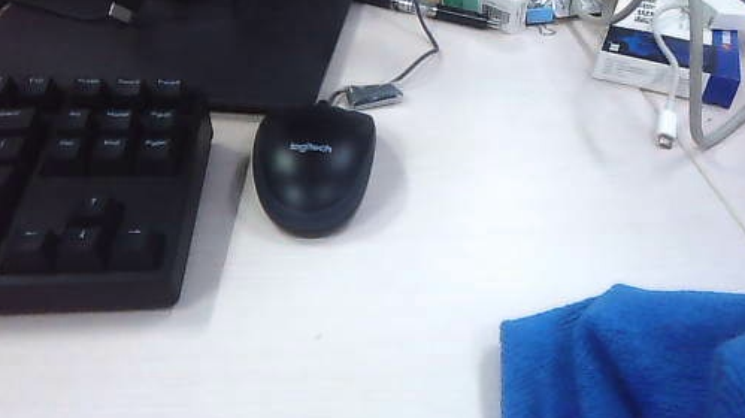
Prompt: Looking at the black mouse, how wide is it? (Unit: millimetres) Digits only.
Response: 57

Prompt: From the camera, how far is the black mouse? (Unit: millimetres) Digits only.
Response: 323

